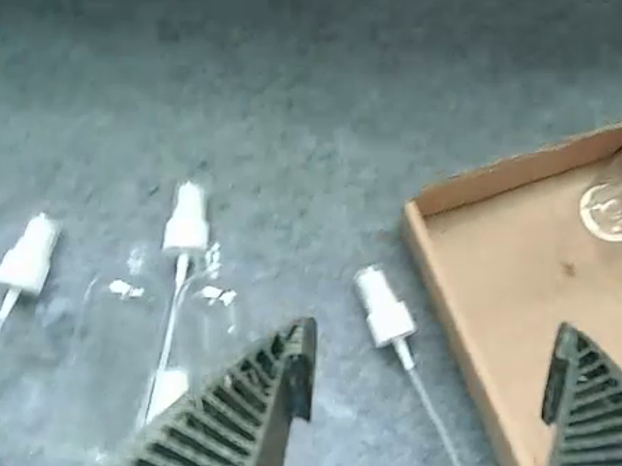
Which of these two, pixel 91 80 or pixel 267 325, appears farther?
pixel 91 80

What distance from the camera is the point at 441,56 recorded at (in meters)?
0.392

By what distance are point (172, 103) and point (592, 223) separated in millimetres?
262

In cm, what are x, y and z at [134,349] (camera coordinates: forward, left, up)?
(34.4, 9.3, -6.1)

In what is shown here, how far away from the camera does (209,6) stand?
407mm

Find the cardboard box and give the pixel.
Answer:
[578, 318]

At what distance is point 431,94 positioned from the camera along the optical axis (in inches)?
15.11

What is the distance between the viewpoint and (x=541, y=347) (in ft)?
1.092

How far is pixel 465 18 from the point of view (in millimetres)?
399

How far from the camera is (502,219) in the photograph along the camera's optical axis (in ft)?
1.167

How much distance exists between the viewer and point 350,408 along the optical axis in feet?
1.083

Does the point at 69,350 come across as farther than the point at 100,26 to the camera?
No

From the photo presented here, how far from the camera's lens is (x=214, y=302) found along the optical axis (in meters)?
0.349

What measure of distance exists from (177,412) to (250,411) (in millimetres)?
12

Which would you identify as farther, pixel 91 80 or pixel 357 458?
pixel 91 80

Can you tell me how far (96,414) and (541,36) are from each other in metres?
0.346

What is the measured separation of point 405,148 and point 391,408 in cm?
15.2

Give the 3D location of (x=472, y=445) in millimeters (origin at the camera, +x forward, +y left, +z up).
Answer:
(322, -84, -111)
